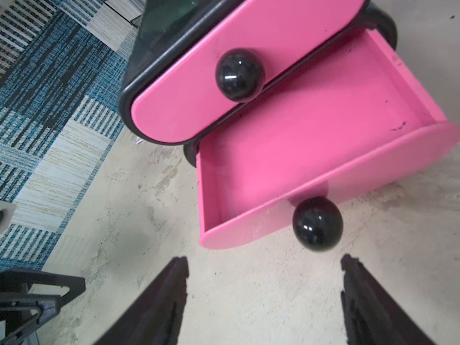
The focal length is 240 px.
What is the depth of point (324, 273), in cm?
21.5
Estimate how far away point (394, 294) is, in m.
0.18
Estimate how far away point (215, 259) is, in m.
0.29
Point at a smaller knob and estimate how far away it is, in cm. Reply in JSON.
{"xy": [240, 72], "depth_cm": 13.9}
